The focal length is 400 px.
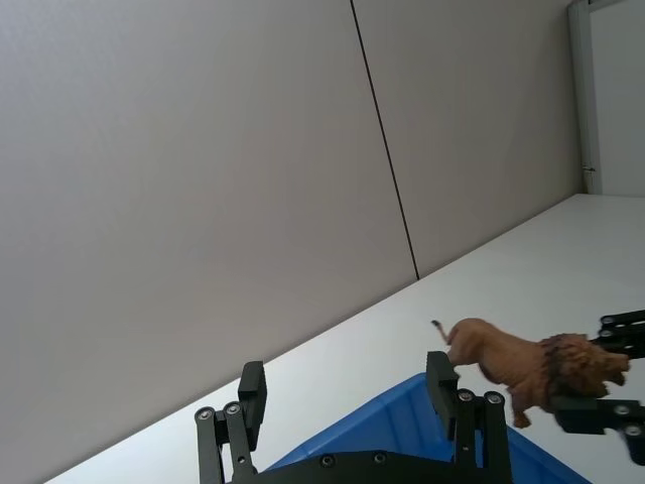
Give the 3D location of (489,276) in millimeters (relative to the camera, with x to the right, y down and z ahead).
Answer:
(252, 62, 605)

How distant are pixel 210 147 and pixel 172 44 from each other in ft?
0.400

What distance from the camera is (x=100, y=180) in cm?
44.3

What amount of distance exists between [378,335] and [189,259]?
268 millimetres

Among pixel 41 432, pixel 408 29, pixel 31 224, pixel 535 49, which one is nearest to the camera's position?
pixel 31 224

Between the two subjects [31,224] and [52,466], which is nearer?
[31,224]

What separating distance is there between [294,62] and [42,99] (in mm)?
291

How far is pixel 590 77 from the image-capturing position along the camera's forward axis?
2.306ft

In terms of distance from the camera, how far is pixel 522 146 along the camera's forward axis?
2.370 feet

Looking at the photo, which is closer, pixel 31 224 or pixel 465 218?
pixel 31 224

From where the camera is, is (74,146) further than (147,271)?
No

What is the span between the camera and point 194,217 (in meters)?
0.494

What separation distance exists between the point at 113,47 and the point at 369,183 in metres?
0.365

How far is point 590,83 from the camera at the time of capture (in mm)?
706

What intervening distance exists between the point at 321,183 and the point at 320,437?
0.348 metres

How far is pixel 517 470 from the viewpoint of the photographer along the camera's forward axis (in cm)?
26.2

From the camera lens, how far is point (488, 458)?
13.4 centimetres

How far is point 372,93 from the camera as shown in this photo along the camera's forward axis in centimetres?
57.8

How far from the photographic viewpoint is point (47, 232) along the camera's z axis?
0.427 metres

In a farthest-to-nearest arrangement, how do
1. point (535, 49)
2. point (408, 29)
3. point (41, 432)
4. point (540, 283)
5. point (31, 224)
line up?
point (535, 49) > point (408, 29) > point (540, 283) > point (41, 432) > point (31, 224)

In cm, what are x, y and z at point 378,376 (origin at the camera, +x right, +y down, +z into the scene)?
(6.4, 16.5, 46.5)

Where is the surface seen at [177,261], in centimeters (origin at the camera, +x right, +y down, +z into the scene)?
(-18.1, 3.2, 49.2)

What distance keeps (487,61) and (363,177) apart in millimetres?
300
